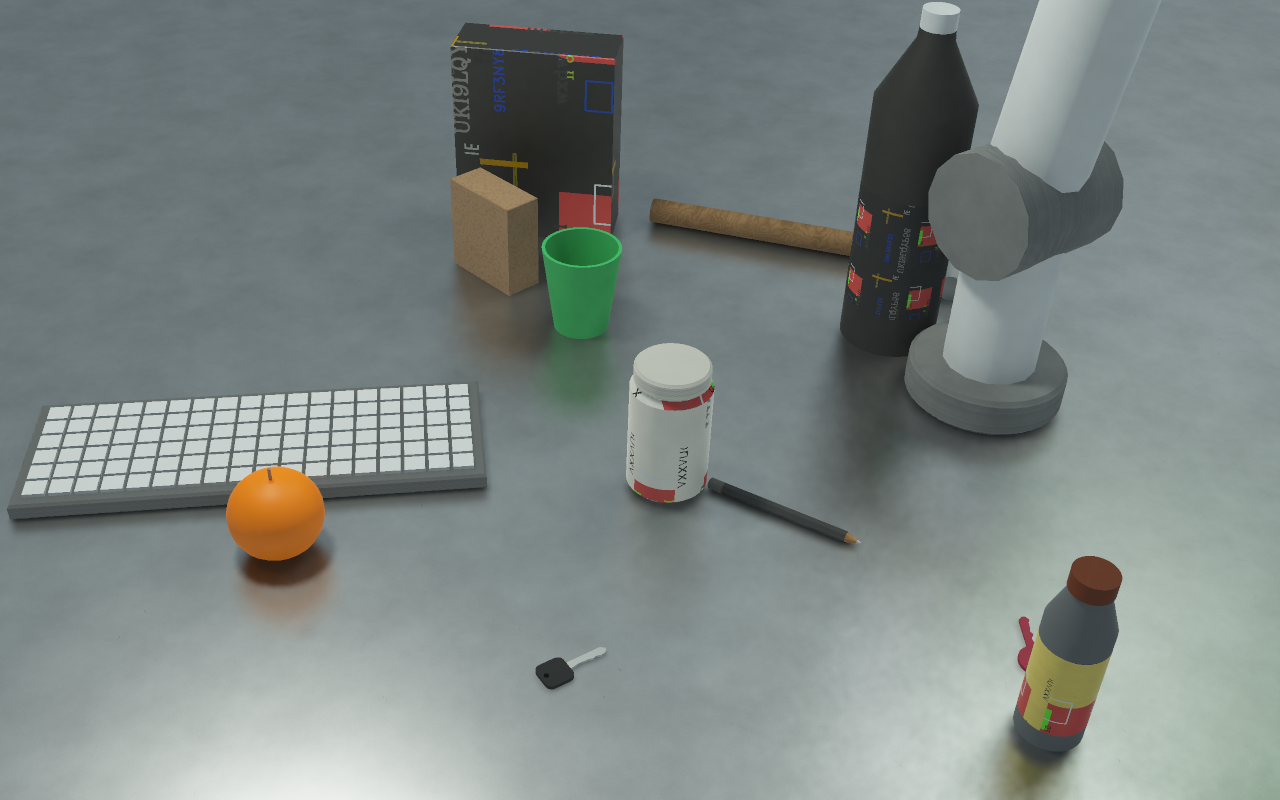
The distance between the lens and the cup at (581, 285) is 1.20 m.
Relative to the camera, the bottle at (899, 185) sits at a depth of 1.14 m.
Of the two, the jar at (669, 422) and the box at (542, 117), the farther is the box.
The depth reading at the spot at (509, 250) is 1.27 m.
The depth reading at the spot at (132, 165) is 1.49 m.
